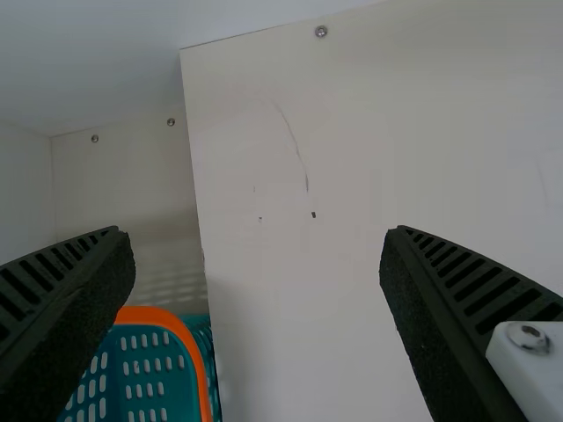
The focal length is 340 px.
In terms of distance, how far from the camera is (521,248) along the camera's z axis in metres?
0.334

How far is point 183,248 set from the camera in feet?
1.758

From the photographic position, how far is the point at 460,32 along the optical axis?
36.8 centimetres

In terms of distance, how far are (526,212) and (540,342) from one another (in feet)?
1.116

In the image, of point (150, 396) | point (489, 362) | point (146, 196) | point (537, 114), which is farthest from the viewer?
point (146, 196)

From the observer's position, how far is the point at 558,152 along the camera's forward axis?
0.339m

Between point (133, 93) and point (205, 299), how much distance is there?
320 mm

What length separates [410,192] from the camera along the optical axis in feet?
1.167

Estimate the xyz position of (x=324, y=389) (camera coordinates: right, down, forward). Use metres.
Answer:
(0.043, 0.187, 0.345)

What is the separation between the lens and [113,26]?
0.353 metres

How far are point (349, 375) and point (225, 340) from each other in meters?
0.133

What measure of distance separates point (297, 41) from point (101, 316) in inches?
14.87

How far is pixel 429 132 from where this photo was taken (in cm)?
36.0

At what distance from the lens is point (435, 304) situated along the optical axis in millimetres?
81

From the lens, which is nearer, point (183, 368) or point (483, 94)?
point (483, 94)

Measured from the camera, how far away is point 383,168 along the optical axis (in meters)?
0.363

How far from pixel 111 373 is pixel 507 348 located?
0.502 meters

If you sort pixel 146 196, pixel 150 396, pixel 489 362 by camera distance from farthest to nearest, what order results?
pixel 146 196 > pixel 150 396 > pixel 489 362

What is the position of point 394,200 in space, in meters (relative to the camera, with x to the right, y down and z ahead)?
(0.118, -0.005, 0.357)

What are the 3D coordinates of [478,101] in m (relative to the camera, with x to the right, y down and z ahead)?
(0.207, -0.109, 0.356)

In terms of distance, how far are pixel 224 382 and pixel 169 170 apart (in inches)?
13.18

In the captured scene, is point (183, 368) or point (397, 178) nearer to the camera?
point (397, 178)

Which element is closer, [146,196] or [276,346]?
[276,346]
